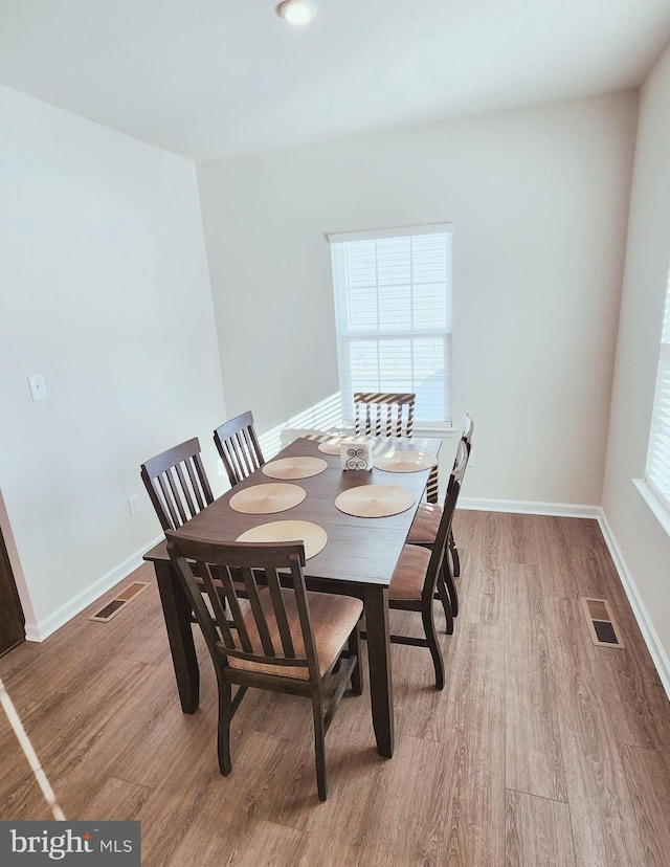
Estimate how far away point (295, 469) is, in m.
2.522
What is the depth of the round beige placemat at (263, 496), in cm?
215.0
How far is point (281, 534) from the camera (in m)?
1.810
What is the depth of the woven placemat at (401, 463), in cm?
250.6
